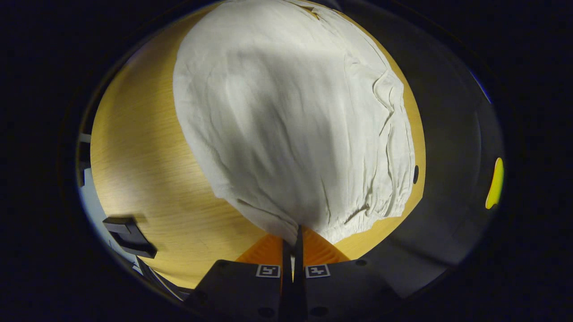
Question: Please determine whether the trousers seen at <286, 125> is closer to the camera than the surface at <379, 93>.
1: No 2: Yes
Answer: 2

Question: Need depth of the surface at <345, 202> from the camera.
1: 117 centimeters 2: 60 centimeters 3: 31 centimeters 4: 16 centimeters
Answer: 4

Question: The surface at <197, 172> is how far from the camera?
1: 7 centimeters 2: 11 centimeters
Answer: 2

Question: From where this photo was taken, how far away is the surface at <380, 146>?
1: 13 centimeters 2: 18 centimeters
Answer: 2

